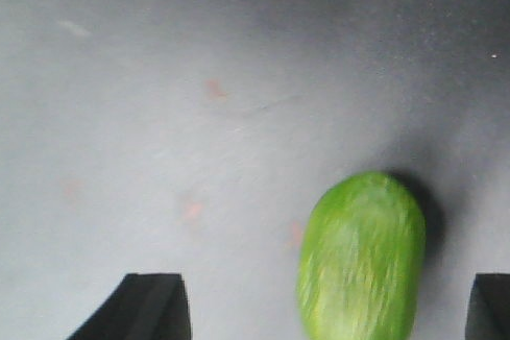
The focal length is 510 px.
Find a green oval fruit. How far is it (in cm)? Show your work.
Position in the image: (361, 269)
Edge pixels: (299, 263), (418, 283)
Size in pixels = √((418 − 299)² + (283 − 263)²) = 121 px
True size ≈ 4.9 cm
Distance from the camera = focal length × true size ÷ size in pixels = 510 × 4.9 ÷ 121 = 20.7 cm
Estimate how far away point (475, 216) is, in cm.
23.0
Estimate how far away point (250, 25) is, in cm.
24.3
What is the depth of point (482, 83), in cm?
22.9
